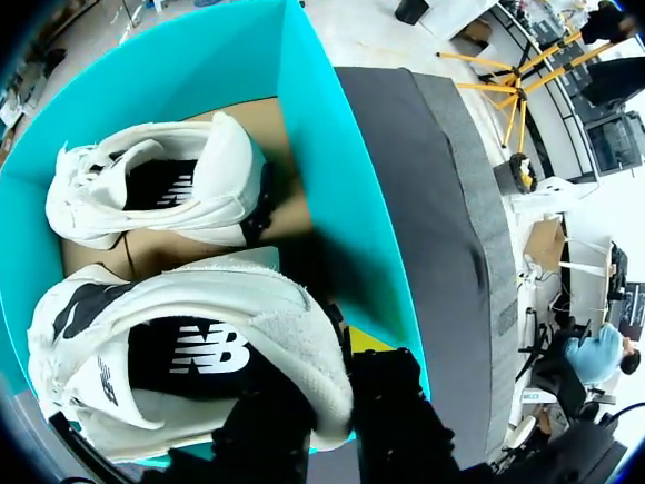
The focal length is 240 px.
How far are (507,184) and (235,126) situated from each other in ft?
5.337

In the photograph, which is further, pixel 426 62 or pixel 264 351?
pixel 426 62

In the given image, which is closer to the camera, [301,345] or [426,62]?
[301,345]

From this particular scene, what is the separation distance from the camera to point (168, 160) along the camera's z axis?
0.543ft

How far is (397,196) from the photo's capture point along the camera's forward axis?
0.256 m

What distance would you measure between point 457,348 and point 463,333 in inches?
0.95

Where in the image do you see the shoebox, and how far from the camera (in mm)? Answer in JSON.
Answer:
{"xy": [328, 190], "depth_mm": 160}

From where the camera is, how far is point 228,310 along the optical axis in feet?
0.232

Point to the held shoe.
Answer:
[185,357]

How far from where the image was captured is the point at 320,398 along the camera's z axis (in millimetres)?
66

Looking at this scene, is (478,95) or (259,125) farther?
(478,95)

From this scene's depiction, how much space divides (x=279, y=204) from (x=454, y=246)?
0.731ft

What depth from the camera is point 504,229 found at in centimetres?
29.9

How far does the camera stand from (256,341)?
0.222ft

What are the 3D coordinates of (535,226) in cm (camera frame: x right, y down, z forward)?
(175.9, -13.0, 133.6)

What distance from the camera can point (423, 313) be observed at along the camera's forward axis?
25.7 centimetres

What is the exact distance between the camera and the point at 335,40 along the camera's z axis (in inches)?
43.69

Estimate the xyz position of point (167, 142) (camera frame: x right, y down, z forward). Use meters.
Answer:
(-0.121, -0.076, 0.140)

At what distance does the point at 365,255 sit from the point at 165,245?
0.198 meters
